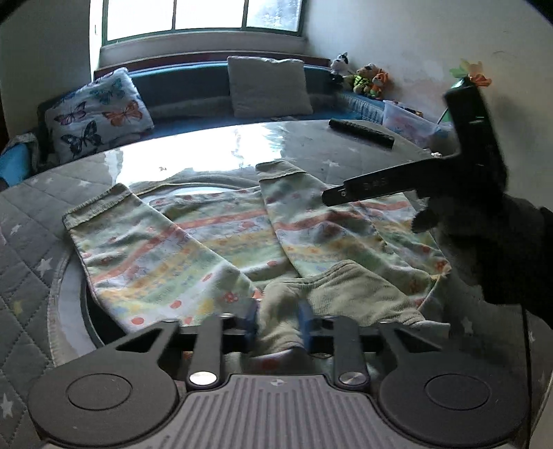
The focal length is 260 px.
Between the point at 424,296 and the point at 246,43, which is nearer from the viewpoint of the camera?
the point at 424,296

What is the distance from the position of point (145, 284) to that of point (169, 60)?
2.09 meters

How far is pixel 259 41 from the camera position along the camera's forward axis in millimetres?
1946

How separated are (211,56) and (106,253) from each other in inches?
83.81

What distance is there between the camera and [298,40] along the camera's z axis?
2.09 meters

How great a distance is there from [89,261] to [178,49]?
2.38m

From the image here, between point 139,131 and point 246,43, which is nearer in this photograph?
point 139,131

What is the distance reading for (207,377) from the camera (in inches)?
2.42

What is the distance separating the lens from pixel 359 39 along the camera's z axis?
1.57 meters

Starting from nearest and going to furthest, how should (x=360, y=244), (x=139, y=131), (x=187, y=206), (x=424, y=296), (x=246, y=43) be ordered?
1. (x=424, y=296)
2. (x=360, y=244)
3. (x=187, y=206)
4. (x=139, y=131)
5. (x=246, y=43)

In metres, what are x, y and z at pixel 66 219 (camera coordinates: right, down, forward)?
(-0.262, -0.029, 0.235)

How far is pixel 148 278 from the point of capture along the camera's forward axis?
20.3 cm

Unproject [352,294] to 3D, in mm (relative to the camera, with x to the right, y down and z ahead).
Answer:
(49, 34, 163)

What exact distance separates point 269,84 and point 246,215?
1641 millimetres

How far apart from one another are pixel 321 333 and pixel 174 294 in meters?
0.14

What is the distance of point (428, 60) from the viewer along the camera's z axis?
3.847 ft

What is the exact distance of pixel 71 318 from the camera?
0.17m

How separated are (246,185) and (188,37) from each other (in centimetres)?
232.2

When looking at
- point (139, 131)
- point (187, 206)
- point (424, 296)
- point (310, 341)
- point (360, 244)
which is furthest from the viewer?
point (139, 131)

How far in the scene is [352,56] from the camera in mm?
1721

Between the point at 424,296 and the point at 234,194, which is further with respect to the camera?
the point at 234,194

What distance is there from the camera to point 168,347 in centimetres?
7.4

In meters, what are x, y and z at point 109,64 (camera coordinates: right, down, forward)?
(-1.458, -1.531, 1.422)
